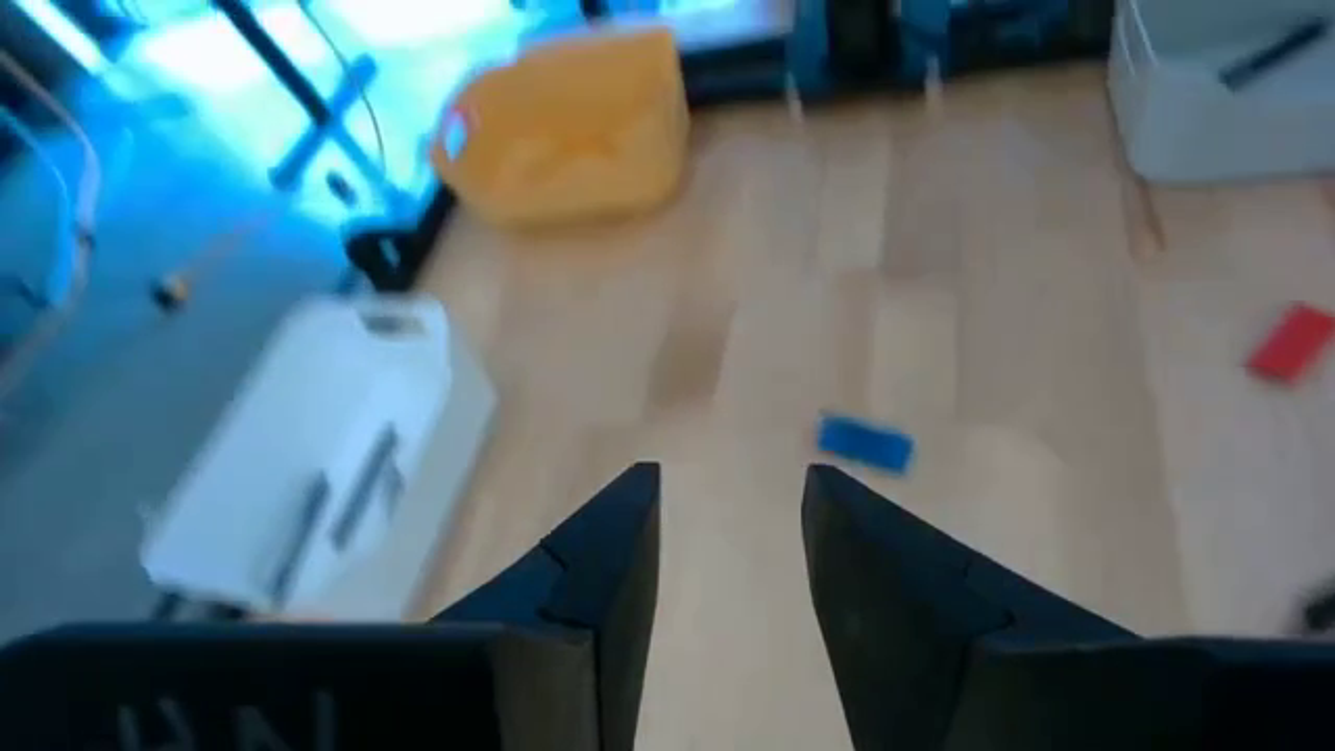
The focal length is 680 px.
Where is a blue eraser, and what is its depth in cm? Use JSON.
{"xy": [868, 445], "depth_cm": 37.2}
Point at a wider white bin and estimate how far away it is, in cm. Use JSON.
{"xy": [1206, 132], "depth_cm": 37.2}
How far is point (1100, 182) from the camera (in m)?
0.425
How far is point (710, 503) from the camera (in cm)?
38.7
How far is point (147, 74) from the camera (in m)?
3.414
